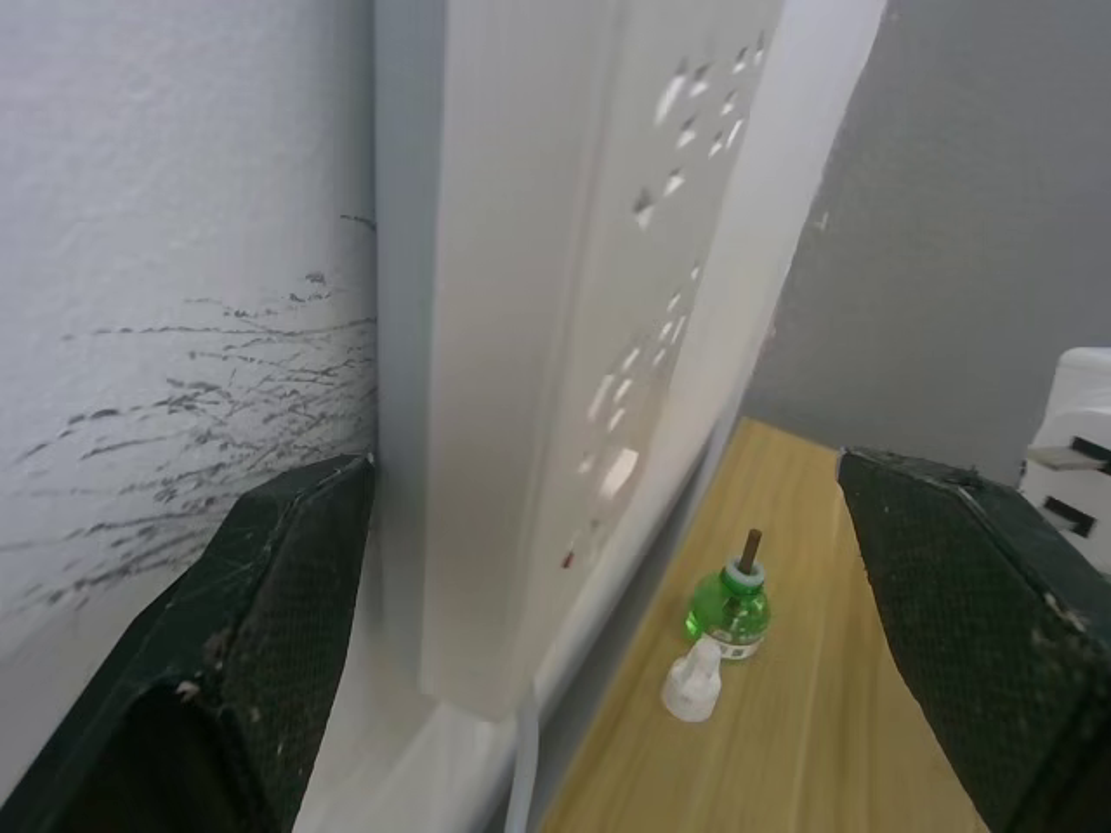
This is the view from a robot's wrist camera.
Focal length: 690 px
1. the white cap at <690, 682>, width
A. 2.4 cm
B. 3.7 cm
A
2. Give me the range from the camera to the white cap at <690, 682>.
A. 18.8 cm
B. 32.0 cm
B
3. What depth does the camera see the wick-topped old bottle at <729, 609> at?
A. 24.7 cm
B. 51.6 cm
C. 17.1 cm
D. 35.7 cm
D
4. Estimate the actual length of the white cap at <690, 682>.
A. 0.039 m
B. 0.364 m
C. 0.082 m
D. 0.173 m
A
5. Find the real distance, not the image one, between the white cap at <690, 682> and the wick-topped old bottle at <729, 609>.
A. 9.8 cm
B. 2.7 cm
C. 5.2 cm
C
